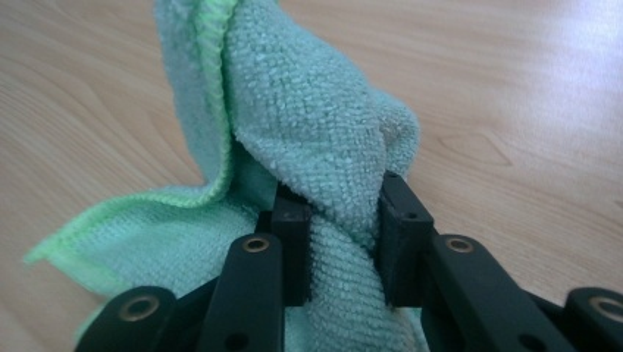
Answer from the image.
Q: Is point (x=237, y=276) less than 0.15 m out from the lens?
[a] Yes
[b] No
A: [a] Yes
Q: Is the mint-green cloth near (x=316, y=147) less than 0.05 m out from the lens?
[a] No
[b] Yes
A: [a] No
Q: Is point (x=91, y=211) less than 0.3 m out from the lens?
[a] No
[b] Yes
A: [b] Yes
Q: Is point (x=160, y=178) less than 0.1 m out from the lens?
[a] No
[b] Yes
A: [a] No
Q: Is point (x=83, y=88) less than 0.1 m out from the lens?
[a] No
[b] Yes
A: [a] No
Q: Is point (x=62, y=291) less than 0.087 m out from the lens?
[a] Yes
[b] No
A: [b] No
